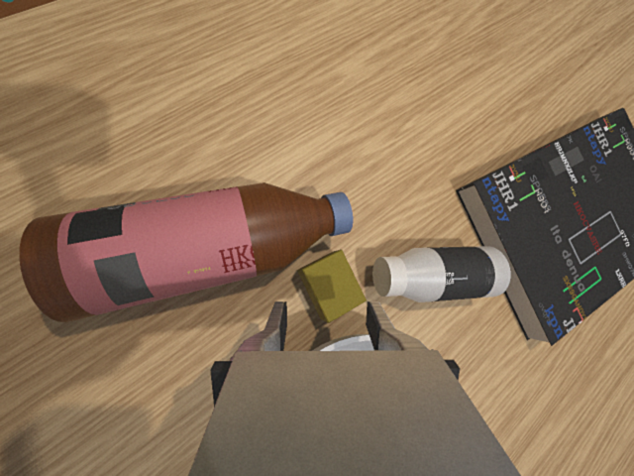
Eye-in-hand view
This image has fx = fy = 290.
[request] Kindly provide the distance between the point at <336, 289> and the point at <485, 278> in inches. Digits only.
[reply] 4.5
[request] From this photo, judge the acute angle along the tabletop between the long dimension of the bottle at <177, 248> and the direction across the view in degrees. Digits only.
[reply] 14
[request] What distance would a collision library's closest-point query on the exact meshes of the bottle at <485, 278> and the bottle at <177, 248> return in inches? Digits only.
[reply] 1.3
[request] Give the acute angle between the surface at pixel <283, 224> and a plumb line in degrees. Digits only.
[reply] 64
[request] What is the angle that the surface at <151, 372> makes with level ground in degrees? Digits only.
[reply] 0
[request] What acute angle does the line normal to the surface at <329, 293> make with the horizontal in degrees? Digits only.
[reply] 90
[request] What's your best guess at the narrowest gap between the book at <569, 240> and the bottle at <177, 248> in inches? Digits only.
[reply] 5.0
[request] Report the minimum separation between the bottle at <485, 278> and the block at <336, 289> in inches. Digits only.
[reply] 0.5
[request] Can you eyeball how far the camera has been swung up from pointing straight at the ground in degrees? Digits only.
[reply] 16
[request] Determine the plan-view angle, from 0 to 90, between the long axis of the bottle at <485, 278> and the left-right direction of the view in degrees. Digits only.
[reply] 2
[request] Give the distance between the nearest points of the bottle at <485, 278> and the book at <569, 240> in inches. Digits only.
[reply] 0.7
